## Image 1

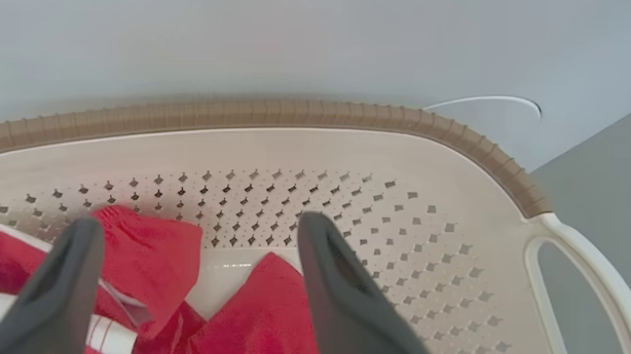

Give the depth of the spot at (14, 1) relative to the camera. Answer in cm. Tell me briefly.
Maybe 16.9 cm.
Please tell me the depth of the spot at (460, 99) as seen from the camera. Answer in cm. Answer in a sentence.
I'd estimate 32.6 cm.
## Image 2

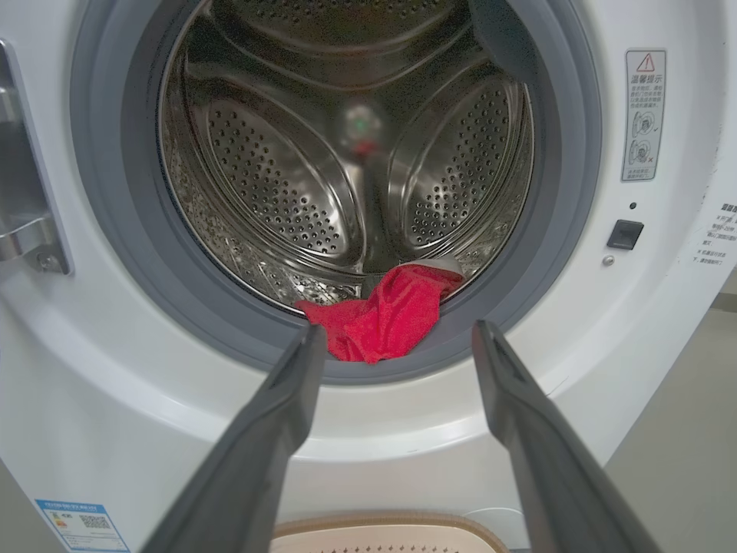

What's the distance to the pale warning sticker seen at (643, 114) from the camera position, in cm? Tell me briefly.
Approximately 21.9 cm.
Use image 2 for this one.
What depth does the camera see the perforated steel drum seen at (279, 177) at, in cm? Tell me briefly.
Depth: 60.0 cm.
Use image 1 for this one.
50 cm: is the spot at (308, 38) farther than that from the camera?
Nope
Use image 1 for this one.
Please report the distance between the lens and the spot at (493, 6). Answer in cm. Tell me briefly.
Depth: 24.5 cm.
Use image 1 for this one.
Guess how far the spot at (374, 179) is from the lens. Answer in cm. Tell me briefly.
About 26.2 cm.
